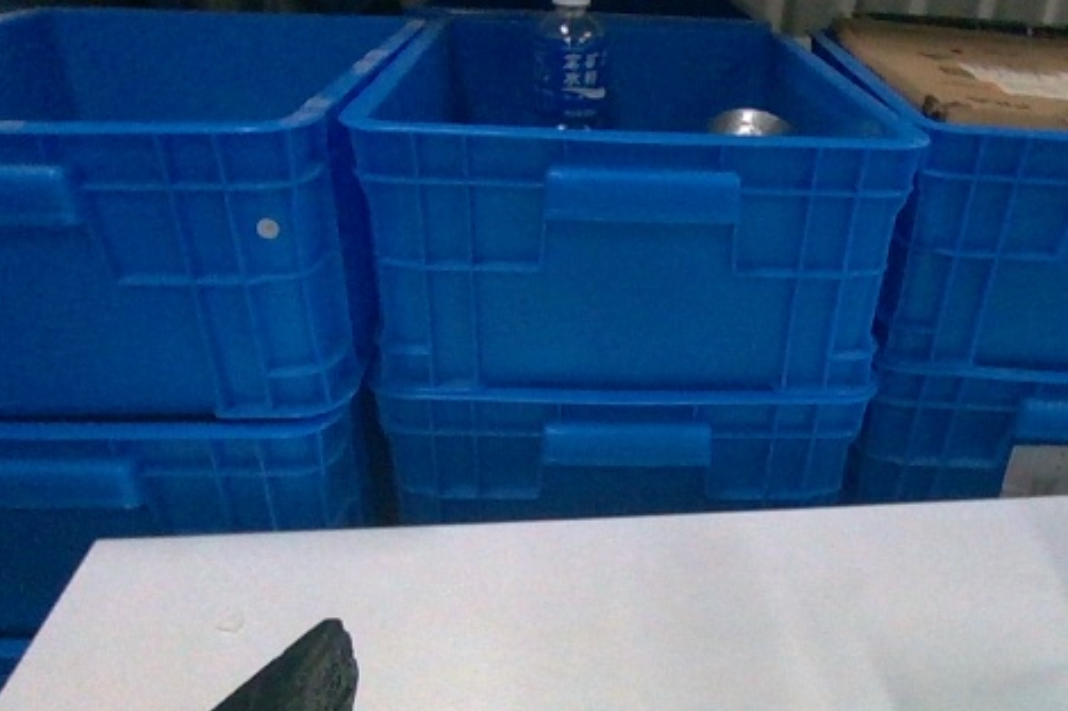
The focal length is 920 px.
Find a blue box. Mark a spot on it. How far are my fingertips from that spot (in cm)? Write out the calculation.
Where the fingertips would meet: pixel (733, 634), depth ≈ 10.0 cm
Blue box: pixel (651, 253), depth ≈ 51.6 cm
Forward = object depth − fingertip depth = 51.6 − 10.0 = 41.6 cm
Right of the fingertips ≈ -1.0 cm
Down from the fingertips ≈ -12.0 cm
Straight-line distance = √(forward² + right² + down²) = √(41.6² + (-1.0)² + (-12.0)²) = 43.3 cm
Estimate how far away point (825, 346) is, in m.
0.562
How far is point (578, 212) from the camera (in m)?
0.484
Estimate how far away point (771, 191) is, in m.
0.500
